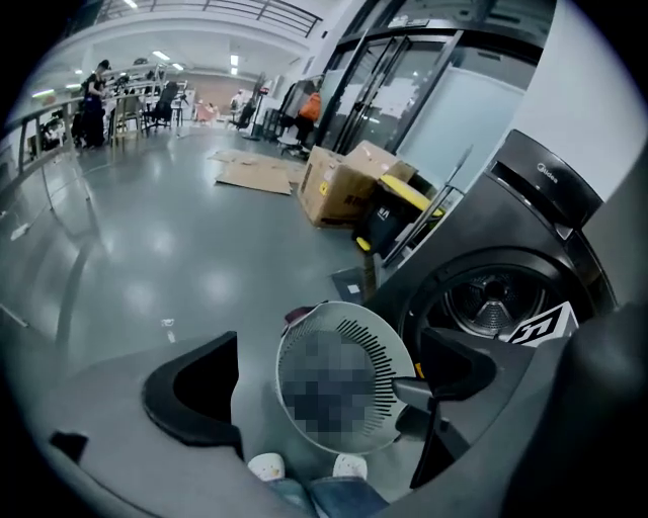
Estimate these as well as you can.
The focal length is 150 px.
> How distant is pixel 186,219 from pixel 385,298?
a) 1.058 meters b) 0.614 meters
a) 1.058 meters
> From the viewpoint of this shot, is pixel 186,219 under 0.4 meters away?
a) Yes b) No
b) No
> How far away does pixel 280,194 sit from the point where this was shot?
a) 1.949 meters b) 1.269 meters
b) 1.269 meters
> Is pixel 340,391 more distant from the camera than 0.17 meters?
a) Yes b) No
a) Yes
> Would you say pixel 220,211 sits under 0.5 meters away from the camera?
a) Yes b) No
b) No
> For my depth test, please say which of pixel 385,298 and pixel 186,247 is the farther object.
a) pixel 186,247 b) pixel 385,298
a) pixel 186,247
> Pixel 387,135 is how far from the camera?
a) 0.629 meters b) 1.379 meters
b) 1.379 meters
